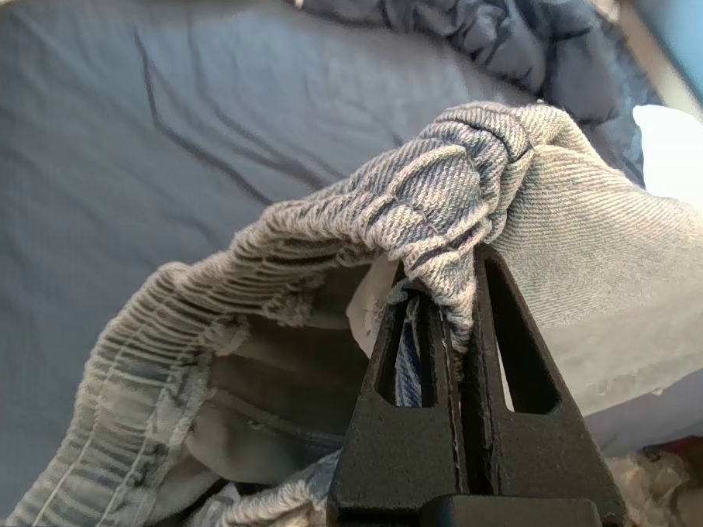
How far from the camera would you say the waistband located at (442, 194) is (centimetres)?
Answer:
~11.6 centimetres
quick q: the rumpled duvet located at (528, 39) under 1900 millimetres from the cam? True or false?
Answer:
true
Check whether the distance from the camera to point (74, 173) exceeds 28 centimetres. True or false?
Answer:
true
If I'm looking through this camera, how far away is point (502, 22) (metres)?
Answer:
~1.152 metres
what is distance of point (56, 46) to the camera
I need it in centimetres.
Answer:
~71.7 centimetres
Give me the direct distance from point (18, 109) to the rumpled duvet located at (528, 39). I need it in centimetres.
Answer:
~101.7 centimetres
